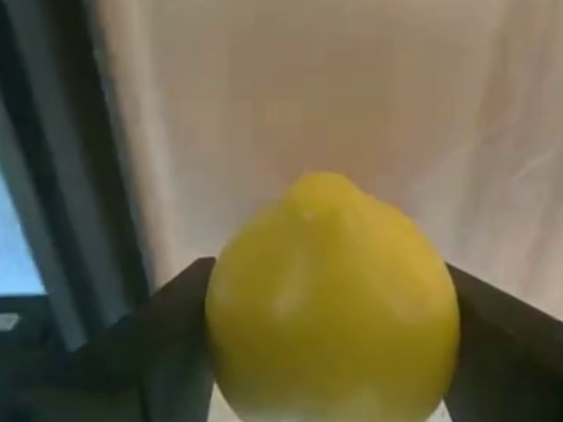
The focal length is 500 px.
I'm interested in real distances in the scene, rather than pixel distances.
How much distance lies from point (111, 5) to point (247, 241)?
5.0 cm

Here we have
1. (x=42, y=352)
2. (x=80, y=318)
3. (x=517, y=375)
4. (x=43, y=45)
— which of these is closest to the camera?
(x=517, y=375)

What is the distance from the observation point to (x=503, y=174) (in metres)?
0.107

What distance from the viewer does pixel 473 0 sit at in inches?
3.45

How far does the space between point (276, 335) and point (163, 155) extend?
0.049 m

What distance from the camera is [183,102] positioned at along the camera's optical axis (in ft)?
0.326

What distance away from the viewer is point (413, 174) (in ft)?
0.352

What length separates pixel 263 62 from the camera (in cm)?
9.5

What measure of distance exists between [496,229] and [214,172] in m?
0.066

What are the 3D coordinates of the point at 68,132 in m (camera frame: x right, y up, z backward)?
(-0.043, 0.016, -0.100)

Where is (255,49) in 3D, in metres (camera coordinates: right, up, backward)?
(-0.005, 0.030, -0.093)

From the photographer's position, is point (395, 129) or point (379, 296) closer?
point (379, 296)

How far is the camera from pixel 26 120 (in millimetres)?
98

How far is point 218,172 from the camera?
0.108 m

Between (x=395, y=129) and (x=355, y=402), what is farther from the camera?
(x=395, y=129)

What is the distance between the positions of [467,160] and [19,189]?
97 mm

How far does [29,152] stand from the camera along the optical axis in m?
0.102

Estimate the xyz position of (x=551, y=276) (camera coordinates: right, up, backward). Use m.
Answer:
(0.066, -0.016, -0.123)

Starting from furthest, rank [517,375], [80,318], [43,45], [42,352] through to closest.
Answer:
1. [42,352]
2. [80,318]
3. [43,45]
4. [517,375]

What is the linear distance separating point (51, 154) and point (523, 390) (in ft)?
0.313

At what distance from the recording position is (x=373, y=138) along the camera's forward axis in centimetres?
10.3

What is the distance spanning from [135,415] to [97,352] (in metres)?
0.012

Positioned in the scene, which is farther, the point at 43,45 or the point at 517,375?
the point at 43,45
